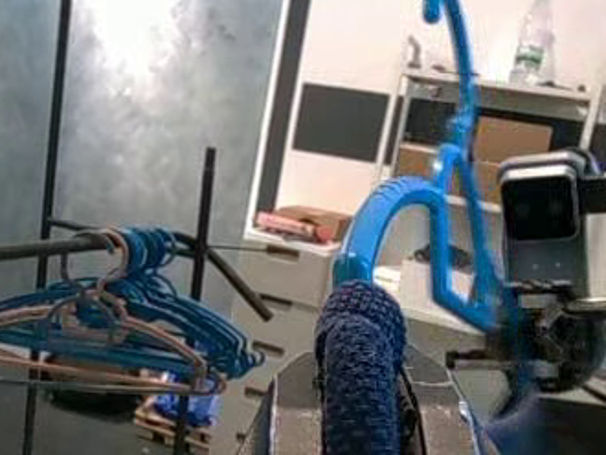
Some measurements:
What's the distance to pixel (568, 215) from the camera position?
It's roughly 38.4 cm from the lens.
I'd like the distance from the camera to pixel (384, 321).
It's 9.7 cm away.
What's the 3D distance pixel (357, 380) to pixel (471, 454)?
It's about 1.5 cm.
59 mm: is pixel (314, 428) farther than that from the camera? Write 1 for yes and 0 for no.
1
